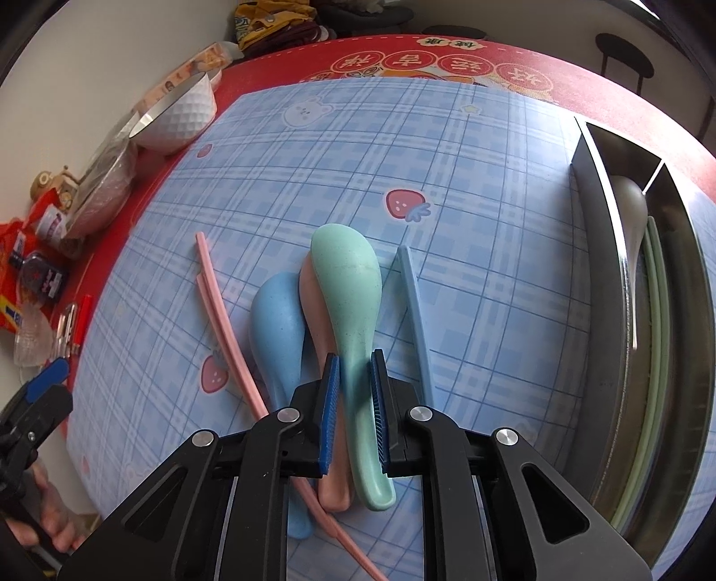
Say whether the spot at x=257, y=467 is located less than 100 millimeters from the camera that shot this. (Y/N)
Y.
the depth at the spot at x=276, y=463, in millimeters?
~58 millimeters.
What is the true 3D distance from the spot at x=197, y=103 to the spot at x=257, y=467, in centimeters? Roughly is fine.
~40 centimeters.
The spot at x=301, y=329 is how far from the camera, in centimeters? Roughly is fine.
~13 centimeters.
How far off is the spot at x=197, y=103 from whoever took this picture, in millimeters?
~255 millimeters.
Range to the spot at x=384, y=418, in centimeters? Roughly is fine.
~8 centimeters.
